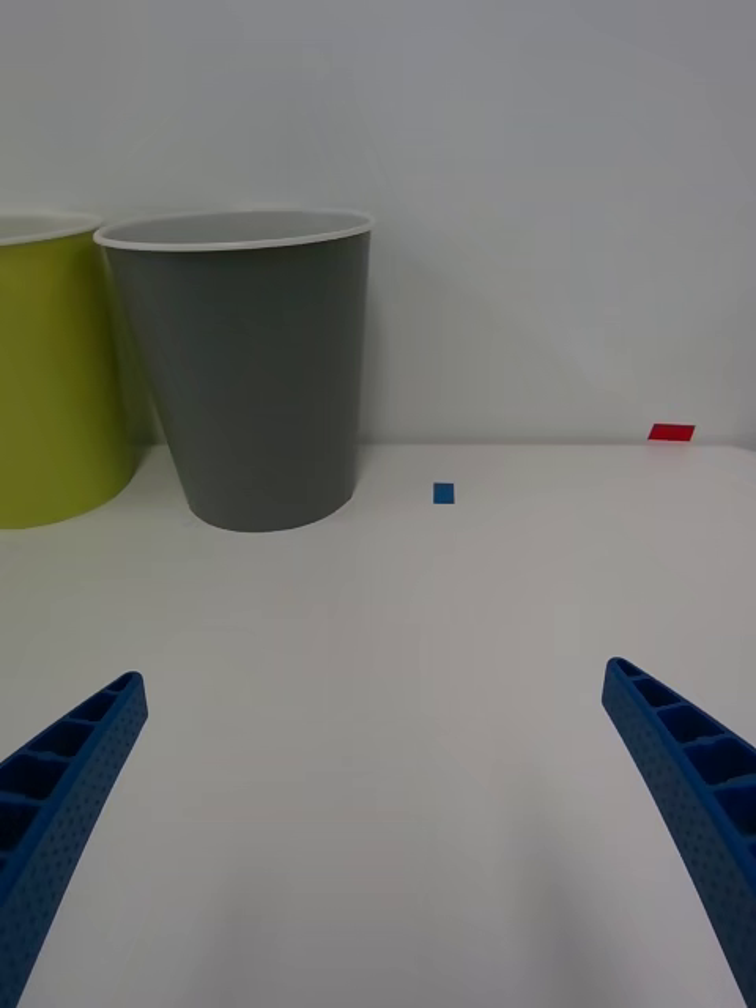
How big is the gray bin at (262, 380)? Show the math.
Real span ≈ 28.1 cm
Opposite edges: (233, 213), (233, 531)
Span in pixels = 531 - 213 = 318 px
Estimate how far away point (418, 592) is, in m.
0.45
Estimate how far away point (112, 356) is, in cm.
53.5
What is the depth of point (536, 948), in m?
0.25
